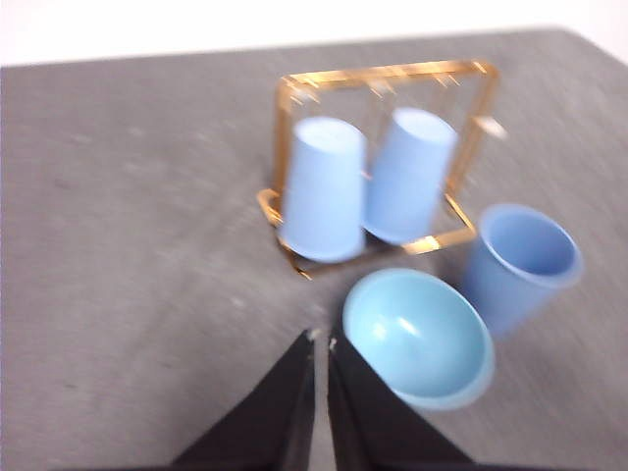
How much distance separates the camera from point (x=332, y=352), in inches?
4.1
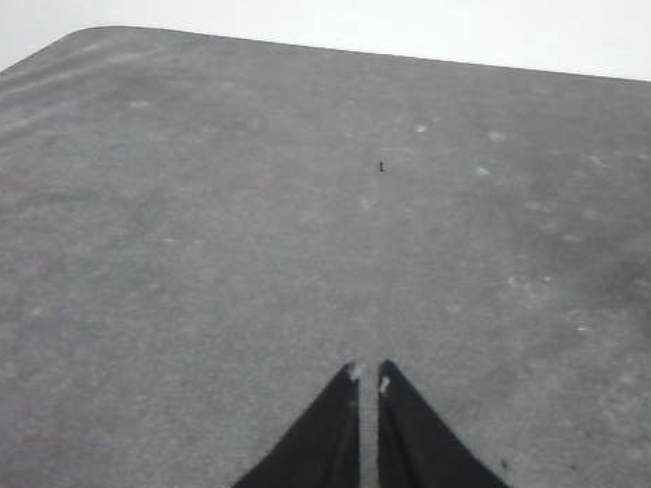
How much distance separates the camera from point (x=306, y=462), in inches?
3.4
